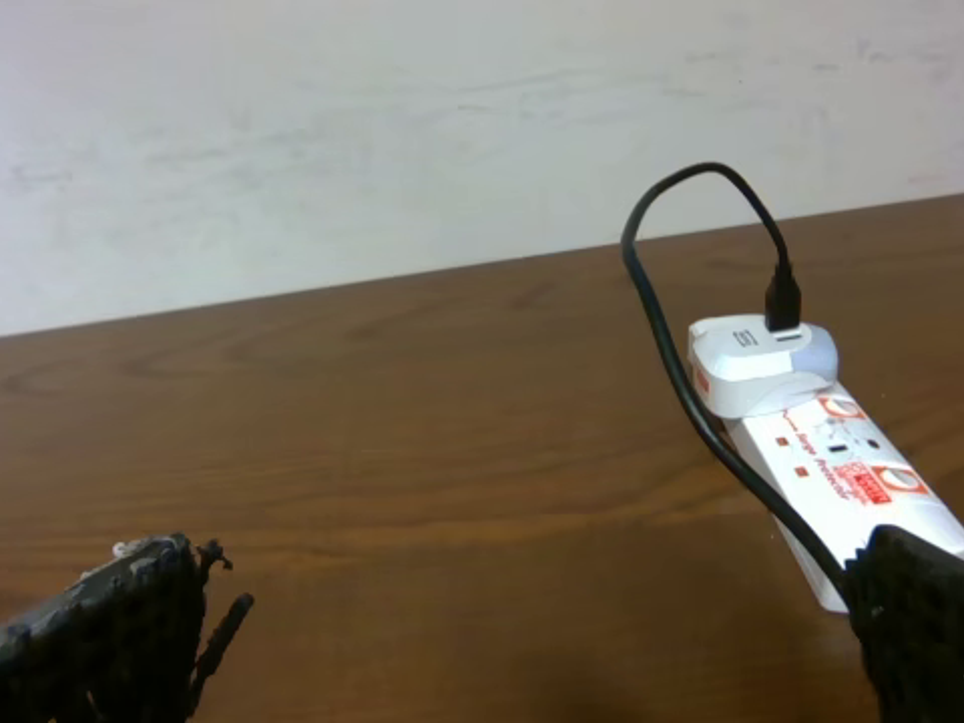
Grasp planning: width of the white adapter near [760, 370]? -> 5.1 cm
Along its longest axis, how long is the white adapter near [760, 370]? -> 7.3 cm
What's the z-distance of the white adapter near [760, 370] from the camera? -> 32.5 cm
